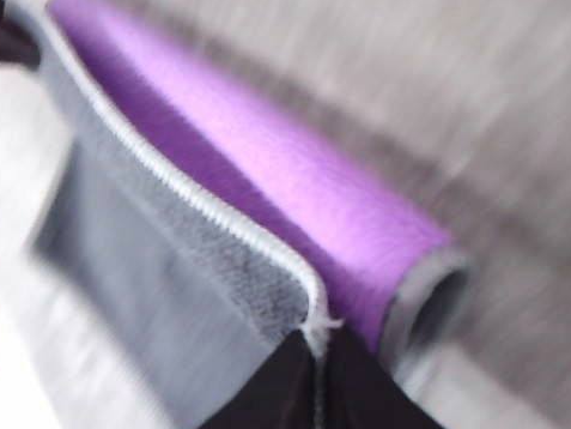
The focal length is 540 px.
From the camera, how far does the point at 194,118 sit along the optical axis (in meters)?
0.177

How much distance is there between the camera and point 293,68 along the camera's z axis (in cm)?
16.6

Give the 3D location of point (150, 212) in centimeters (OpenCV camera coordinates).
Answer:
(-4.8, -0.1, 19.8)

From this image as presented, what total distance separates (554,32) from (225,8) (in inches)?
4.71

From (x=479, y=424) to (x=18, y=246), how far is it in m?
0.377

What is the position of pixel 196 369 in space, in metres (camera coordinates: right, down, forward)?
(-0.035, 0.061, 0.216)

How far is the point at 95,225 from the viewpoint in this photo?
278 millimetres

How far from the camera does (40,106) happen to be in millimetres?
355

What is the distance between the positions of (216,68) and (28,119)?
234 millimetres

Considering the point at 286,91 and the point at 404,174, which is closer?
the point at 404,174

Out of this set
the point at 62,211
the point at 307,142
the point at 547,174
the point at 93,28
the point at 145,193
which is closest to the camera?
the point at 547,174

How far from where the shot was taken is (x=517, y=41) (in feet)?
0.363

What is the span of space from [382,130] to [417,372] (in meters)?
0.062

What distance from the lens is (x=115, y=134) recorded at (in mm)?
193

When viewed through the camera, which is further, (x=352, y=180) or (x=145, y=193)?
(x=145, y=193)

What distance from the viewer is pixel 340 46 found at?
0.150 m

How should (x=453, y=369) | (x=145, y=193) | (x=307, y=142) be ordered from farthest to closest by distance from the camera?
(x=145, y=193), (x=307, y=142), (x=453, y=369)

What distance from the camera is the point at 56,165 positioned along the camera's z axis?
33.8cm

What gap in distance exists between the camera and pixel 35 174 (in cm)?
37.1

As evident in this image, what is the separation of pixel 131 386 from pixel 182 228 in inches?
5.33

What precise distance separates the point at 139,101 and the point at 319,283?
113mm

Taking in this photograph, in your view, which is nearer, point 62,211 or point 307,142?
point 307,142

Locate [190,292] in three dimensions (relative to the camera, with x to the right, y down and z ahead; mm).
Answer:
(-37, 31, 214)
